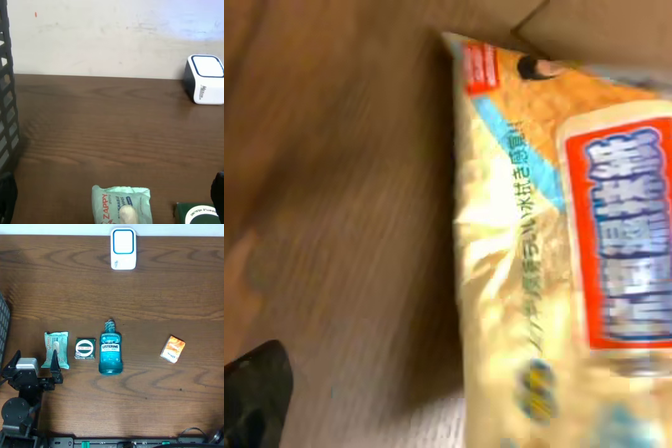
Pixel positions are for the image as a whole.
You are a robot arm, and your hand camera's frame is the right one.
The distance from the fingertips to the yellow plastic packet near [615, 250] is 0.076 m.
